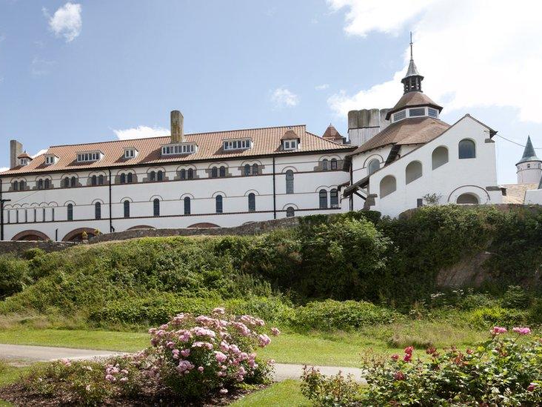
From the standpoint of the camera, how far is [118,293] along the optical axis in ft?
83.0

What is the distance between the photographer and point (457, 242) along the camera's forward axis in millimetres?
25801

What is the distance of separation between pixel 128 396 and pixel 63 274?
1986 centimetres

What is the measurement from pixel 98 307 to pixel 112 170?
2774 centimetres

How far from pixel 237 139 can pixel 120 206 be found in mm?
12607

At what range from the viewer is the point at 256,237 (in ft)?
97.0

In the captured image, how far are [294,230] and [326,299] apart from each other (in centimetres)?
522

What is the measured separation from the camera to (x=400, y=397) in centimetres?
739

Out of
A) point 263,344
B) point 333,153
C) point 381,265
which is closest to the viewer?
point 263,344

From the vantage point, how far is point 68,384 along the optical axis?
33.1ft

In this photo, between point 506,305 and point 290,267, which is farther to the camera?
point 290,267

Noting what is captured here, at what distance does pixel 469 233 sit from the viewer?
25.9 metres

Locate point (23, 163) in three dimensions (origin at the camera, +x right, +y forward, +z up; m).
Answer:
(-25.40, 53.36, 4.10)

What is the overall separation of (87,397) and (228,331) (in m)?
2.86

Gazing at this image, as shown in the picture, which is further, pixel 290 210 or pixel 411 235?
pixel 290 210

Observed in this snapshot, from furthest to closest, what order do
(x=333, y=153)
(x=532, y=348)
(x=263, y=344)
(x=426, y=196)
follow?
1. (x=333, y=153)
2. (x=426, y=196)
3. (x=263, y=344)
4. (x=532, y=348)

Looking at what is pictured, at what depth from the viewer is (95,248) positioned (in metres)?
30.9

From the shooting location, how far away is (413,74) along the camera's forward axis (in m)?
43.1

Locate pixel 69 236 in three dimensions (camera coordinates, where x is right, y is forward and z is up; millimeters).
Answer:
(-19165, 49400, -3093)

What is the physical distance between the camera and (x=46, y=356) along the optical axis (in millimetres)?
14910

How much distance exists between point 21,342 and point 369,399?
48.7ft

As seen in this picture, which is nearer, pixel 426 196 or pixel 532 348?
pixel 532 348

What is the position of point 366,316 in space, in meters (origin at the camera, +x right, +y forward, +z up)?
(3.94, 21.50, -4.66)
